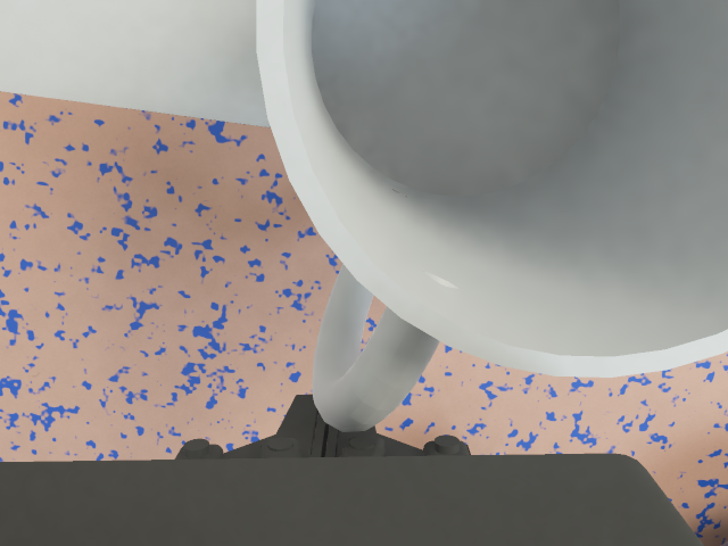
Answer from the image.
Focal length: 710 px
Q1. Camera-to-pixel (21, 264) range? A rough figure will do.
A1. Along the camera's viewing axis, pixel (21, 264) is 20 cm out.

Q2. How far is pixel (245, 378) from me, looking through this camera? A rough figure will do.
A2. In this image, the depth of pixel (245, 378) is roughly 21 cm.

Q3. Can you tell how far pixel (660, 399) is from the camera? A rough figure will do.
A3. Pixel (660, 399) has a depth from the camera of 22 cm.

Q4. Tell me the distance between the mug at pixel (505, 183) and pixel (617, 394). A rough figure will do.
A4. The estimated distance from pixel (617, 394) to the mug at pixel (505, 183) is 8 cm.

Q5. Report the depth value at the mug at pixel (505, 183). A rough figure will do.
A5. From the lens, the mug at pixel (505, 183) is about 19 cm away.

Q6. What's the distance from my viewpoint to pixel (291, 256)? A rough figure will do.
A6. The distance from the camera to pixel (291, 256) is 20 cm.

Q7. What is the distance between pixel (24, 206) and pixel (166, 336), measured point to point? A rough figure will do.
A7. The distance of pixel (24, 206) from pixel (166, 336) is about 5 cm.

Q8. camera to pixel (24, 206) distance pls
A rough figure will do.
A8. Pixel (24, 206) is at a depth of 19 cm.

